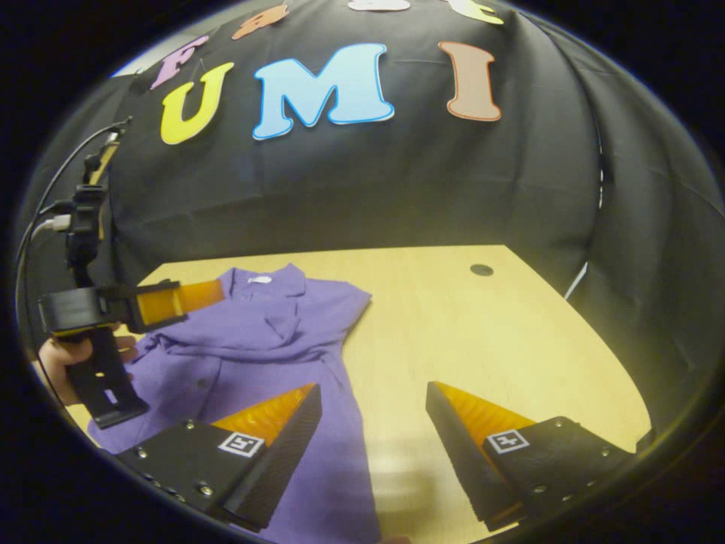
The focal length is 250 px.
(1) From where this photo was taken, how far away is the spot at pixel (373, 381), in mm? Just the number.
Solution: 268
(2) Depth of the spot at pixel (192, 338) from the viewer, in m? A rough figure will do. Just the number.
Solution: 0.30
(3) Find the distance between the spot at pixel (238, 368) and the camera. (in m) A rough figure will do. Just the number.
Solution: 0.28
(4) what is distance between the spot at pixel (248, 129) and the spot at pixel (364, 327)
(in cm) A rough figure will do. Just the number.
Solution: 61
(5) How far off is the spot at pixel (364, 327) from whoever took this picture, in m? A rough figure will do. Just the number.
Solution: 0.36
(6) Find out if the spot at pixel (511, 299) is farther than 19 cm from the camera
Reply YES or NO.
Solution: YES
